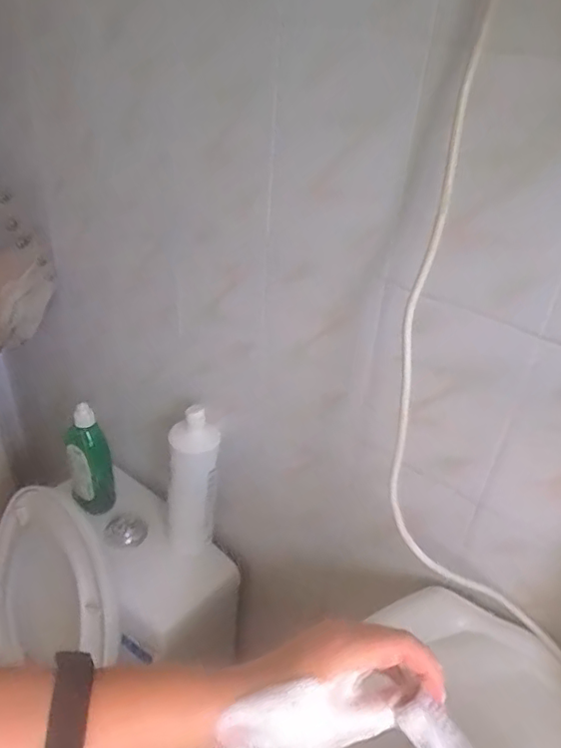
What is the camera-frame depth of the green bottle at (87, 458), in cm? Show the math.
Edges: (82, 402), (96, 514)
Actual size across the view ≈ 18.1 cm
Size in pixels = sqrt((96 - 82)^2 + (514 - 402)^2) = 113 px
Focal length ≈ 560 px
Depth = focal length * actual size / size in pixels = 560 * 18.1 / 113 = 89.7 cm
